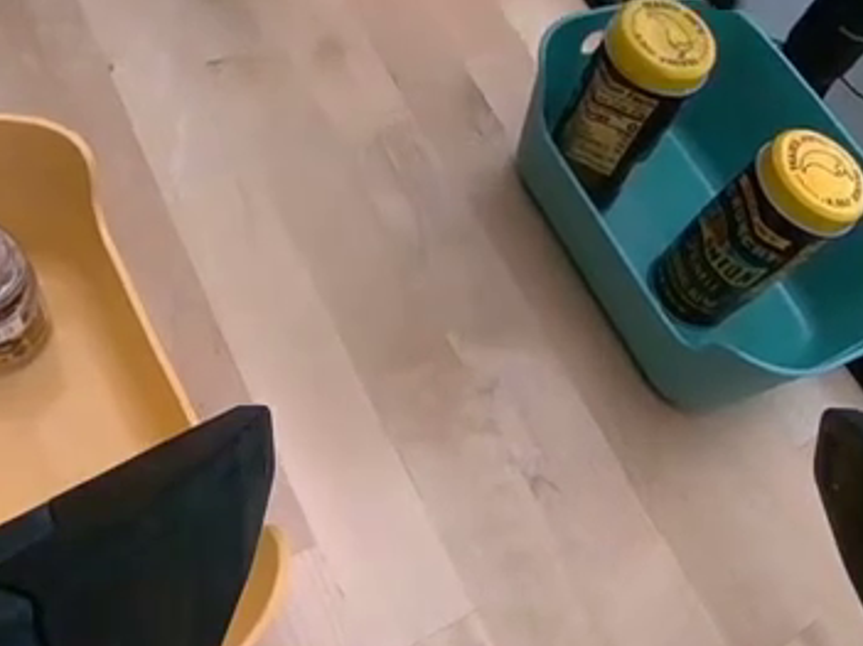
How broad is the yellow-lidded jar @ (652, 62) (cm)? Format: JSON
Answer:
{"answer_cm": 4.5}
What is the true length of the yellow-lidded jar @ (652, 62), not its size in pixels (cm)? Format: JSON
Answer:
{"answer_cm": 9.0}
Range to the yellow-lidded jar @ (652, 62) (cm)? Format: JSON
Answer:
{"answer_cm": 34.4}
